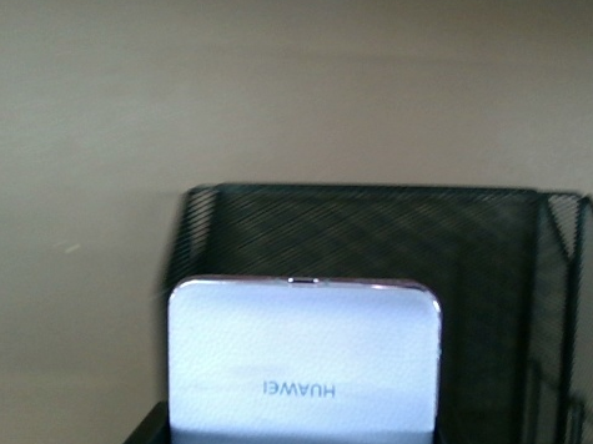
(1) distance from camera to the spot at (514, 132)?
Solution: 13.6 inches
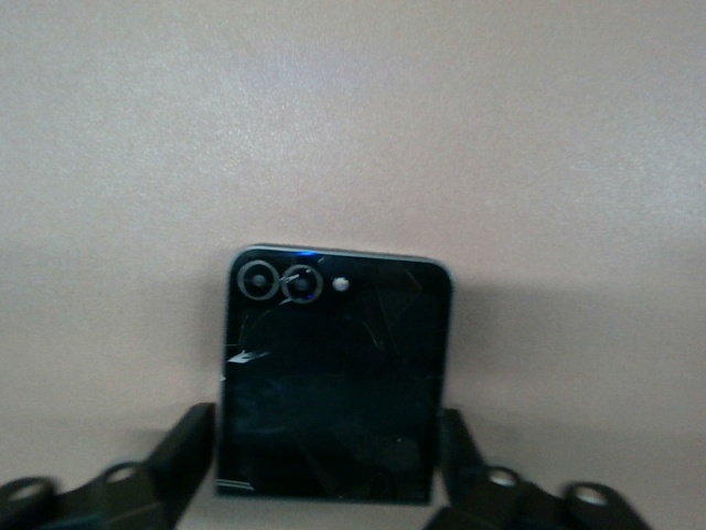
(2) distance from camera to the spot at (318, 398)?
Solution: 5.3 inches
